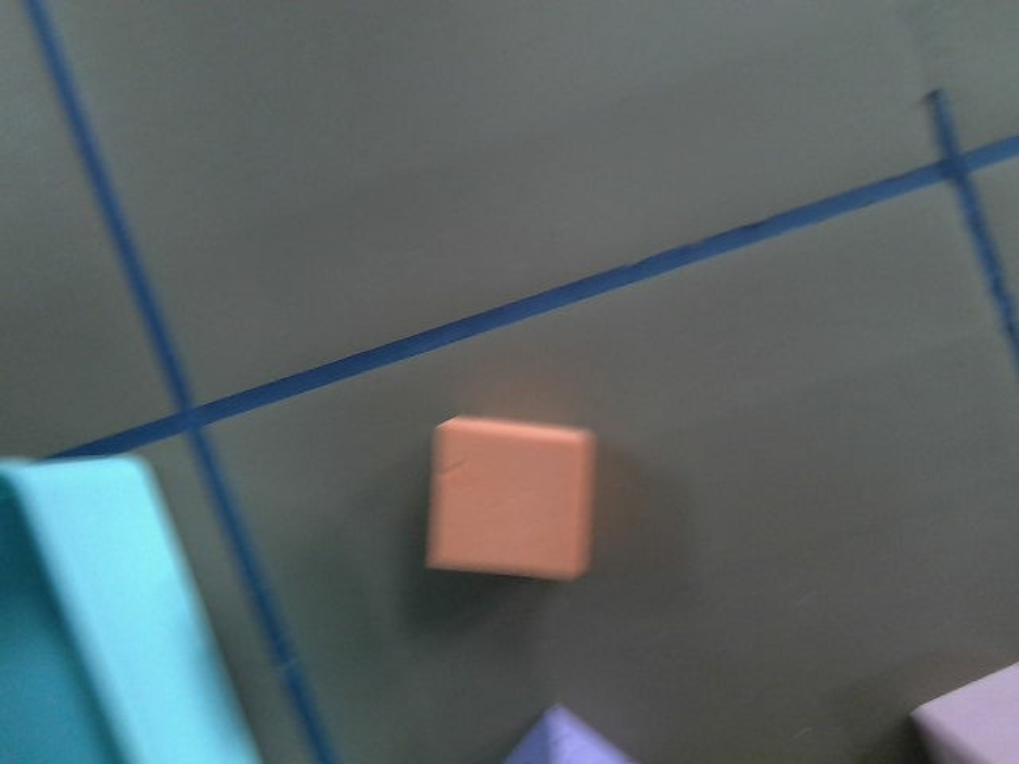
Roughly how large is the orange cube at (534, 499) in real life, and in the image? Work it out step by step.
True size ~ 6.7 cm
Edge pixels: (432, 494), (591, 502)
Apparent size = sqrt((591 - 432)**2 + (502 - 494)**2) = 159 px
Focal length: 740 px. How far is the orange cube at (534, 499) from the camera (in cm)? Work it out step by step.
Distance from the camera = focal length * true size / apparent size = 740 * 6.7 / 159 = 31.2 cm
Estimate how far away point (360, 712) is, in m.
0.373
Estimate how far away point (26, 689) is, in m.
0.373
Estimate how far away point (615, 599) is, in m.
0.370
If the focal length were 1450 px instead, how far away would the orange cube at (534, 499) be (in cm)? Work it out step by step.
Distance from the camera = focal length * true size / apparent size = 1450 * 6.7 / 159 = 61.1 cm
